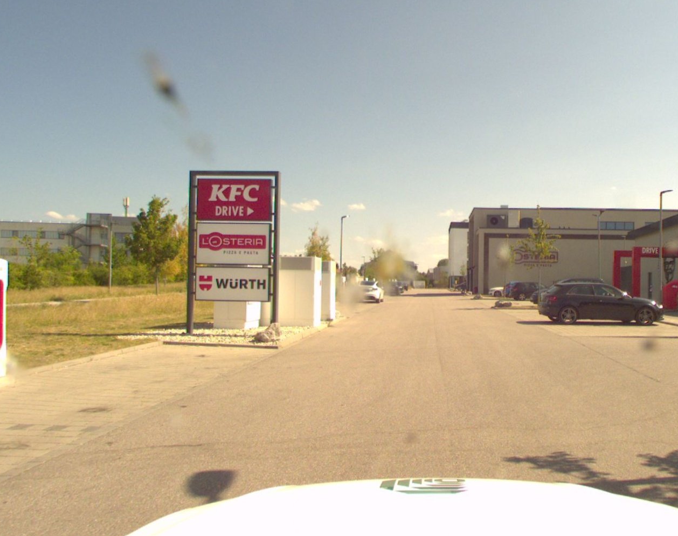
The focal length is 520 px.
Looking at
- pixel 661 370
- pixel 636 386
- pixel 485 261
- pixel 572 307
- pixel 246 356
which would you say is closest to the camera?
pixel 636 386

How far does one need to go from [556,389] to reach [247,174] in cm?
1001

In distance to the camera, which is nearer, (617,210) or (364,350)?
(364,350)

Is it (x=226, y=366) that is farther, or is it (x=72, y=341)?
(x=72, y=341)

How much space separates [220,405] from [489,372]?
4.36 metres

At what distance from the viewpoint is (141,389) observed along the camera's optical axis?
8.17m

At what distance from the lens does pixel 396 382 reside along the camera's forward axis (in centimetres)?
792

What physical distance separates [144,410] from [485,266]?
161ft

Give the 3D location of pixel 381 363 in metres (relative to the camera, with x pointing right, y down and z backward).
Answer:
(0.85, 1.78, -9.79)

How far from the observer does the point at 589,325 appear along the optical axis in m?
16.0

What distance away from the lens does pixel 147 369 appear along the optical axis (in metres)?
9.79

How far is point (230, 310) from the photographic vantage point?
16108 mm

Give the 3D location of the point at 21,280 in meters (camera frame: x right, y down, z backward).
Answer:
(-21.54, 0.90, -39.95)

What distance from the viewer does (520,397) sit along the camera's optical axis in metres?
6.54

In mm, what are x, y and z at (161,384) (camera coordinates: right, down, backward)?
(-2667, 1782, -8563)

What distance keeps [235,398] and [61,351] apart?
241 inches

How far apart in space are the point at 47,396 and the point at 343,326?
11.7 m

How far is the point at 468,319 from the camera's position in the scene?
19.5 meters

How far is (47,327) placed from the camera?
16.5 m

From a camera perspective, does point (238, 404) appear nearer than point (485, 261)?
Yes

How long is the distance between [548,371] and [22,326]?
14904mm

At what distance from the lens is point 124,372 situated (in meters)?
9.51

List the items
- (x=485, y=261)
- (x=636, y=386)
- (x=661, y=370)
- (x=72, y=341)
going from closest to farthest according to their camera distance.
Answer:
(x=636, y=386) → (x=661, y=370) → (x=72, y=341) → (x=485, y=261)
